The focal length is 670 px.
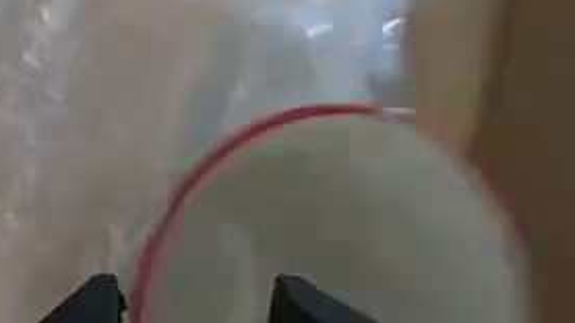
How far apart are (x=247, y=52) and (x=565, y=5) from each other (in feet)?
0.380

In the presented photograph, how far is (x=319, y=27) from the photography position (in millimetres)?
212

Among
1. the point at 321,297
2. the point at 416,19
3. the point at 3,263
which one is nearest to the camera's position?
the point at 321,297

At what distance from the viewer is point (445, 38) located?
23.6cm

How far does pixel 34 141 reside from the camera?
6.67 inches

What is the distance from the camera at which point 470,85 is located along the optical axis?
241mm

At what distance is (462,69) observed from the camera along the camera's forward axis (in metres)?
0.239

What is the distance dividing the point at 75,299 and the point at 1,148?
9.1 centimetres

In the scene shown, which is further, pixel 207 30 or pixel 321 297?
pixel 207 30

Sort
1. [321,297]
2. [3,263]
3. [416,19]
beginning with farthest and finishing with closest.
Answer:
1. [416,19]
2. [3,263]
3. [321,297]

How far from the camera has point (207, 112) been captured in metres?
0.194

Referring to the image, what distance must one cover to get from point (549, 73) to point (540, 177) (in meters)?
0.035

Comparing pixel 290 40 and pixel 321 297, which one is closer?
pixel 321 297

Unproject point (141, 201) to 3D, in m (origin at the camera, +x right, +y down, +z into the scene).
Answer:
(-0.041, 0.011, 0.184)

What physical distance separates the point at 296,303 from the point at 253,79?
11.6cm

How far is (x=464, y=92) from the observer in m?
0.239

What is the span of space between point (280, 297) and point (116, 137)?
9.5 centimetres

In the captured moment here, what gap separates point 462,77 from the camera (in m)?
0.239

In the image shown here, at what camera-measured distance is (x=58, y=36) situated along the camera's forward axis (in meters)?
0.173

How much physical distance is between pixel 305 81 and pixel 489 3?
76mm

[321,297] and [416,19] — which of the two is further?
[416,19]

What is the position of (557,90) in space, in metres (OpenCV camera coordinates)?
(0.086, -0.023, 0.243)

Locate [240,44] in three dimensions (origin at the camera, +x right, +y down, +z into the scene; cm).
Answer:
(-1.4, -3.4, 19.9)
